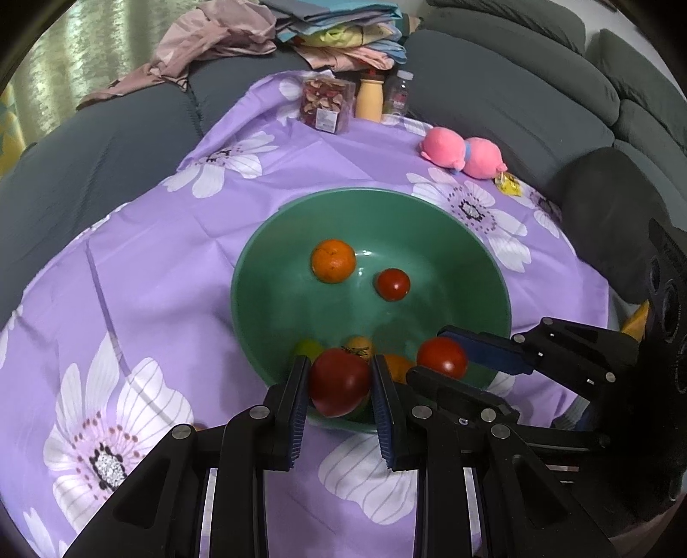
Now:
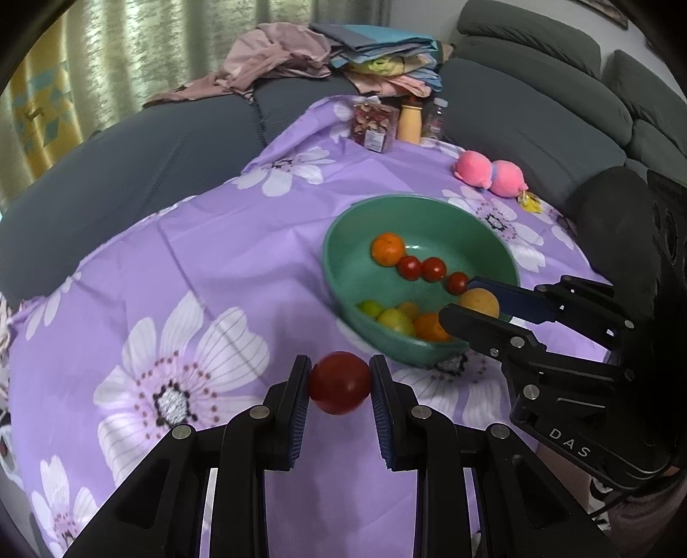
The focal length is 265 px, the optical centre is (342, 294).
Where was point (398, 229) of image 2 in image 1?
[346, 233]
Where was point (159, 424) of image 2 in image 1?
[102, 487]
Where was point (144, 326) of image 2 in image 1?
[71, 376]
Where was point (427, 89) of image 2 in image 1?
[390, 61]
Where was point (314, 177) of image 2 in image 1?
[251, 169]
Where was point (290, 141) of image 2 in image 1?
[228, 128]
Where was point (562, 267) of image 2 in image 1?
[548, 260]
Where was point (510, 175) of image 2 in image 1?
[486, 154]
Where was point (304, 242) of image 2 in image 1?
[228, 259]
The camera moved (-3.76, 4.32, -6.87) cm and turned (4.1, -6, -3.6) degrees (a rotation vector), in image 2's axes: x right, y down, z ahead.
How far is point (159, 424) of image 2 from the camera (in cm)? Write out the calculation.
Same point in image 1: (102, 487)
Lens distortion: too large to triangulate
Depth ~ 19.1 cm
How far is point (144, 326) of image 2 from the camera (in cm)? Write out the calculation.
Same point in image 1: (71, 376)
Lens distortion: too large to triangulate
Depth ~ 25.0 cm
